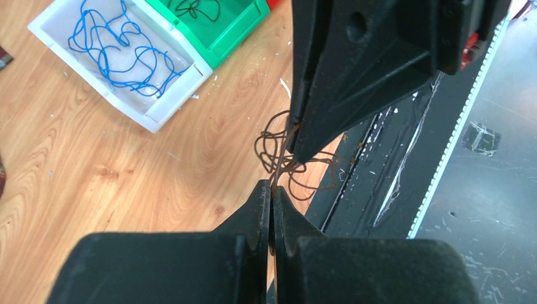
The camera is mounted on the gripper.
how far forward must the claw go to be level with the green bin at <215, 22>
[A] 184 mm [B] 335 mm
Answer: B
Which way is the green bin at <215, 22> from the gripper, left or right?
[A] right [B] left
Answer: B
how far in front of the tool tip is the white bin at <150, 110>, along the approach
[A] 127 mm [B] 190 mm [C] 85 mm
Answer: B
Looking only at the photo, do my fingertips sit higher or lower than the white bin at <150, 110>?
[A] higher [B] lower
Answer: B
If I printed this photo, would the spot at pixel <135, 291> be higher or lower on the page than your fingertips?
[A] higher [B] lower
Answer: B
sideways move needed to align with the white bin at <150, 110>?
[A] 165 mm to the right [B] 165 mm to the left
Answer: B
